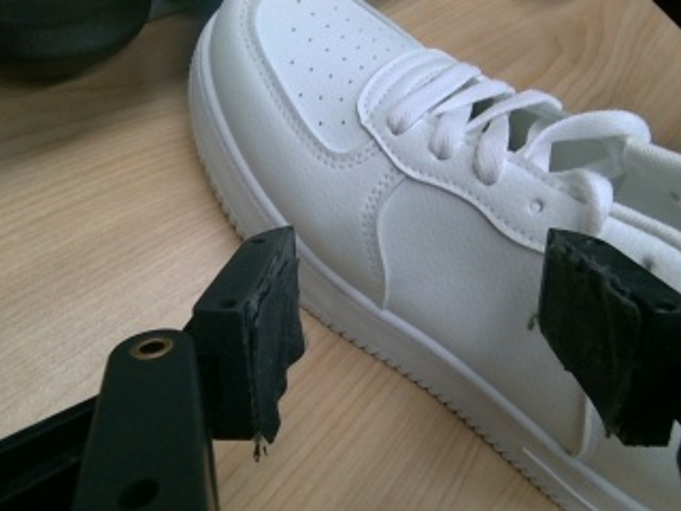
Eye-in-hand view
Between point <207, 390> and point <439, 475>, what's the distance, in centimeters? 12.8
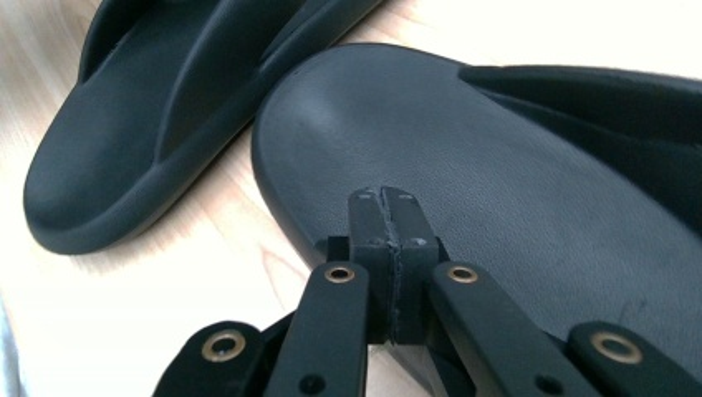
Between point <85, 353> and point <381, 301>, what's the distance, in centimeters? 16.3
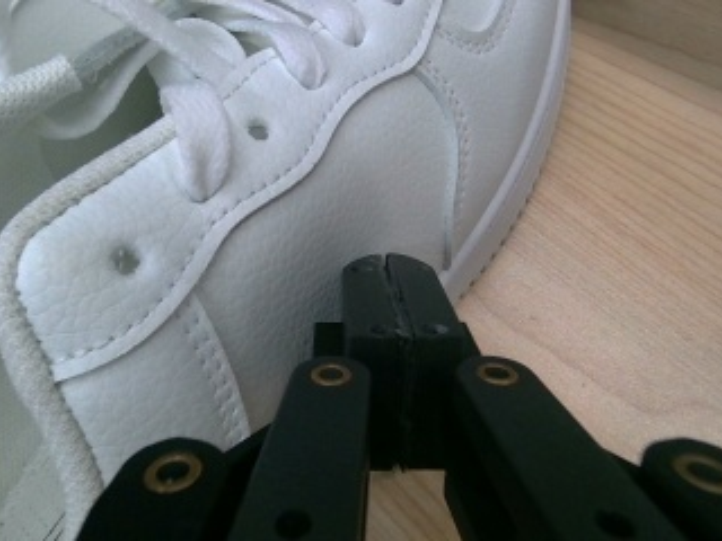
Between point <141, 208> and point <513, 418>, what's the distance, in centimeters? 6.2
